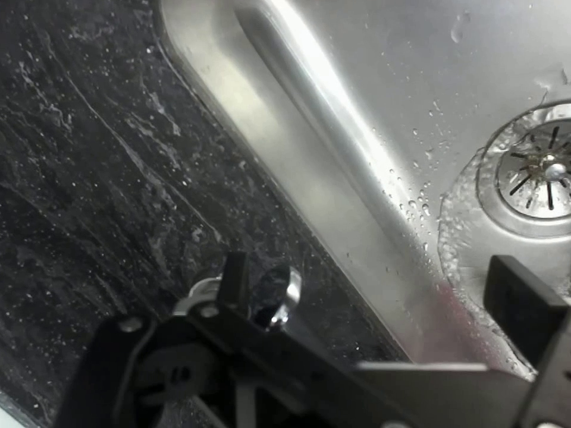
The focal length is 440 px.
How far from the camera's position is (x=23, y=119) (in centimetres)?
25.0

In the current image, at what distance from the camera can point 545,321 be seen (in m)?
0.126

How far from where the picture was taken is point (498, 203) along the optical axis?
353 millimetres

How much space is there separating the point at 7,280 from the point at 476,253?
0.342 meters

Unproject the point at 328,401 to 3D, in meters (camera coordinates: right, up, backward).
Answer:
(0.008, -0.033, -0.076)

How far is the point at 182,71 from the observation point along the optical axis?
21.5 centimetres

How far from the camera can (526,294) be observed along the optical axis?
135 millimetres

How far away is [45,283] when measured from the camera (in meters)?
0.244

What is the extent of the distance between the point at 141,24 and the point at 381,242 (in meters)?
0.219

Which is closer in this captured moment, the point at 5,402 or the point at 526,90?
the point at 5,402

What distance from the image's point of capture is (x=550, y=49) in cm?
29.4

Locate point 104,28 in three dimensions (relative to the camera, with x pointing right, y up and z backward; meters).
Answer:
(-0.087, 0.089, -0.212)

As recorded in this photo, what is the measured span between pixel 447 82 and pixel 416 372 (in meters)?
0.274

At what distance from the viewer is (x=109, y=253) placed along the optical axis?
0.931 feet

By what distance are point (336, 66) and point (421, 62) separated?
0.061m

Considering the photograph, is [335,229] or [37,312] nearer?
[37,312]
